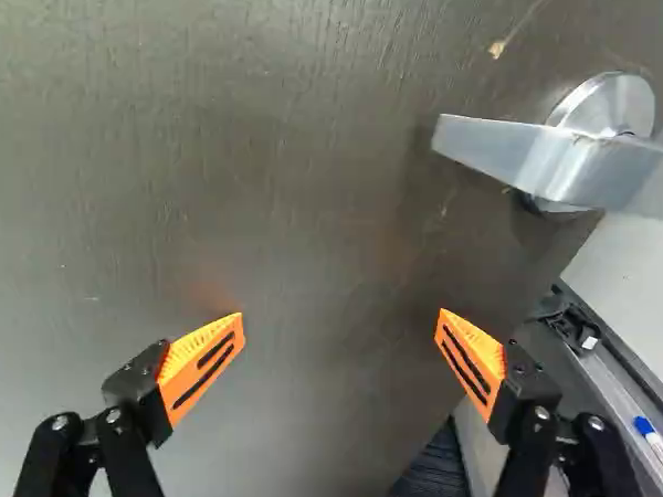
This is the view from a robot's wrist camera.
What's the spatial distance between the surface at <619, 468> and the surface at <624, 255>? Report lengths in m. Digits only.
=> 0.642
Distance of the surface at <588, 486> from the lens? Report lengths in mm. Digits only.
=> 85
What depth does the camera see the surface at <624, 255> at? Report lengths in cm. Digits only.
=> 50.0
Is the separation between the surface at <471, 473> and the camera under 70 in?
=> Yes
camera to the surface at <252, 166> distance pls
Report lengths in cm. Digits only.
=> 18.4
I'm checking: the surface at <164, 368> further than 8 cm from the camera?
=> Yes
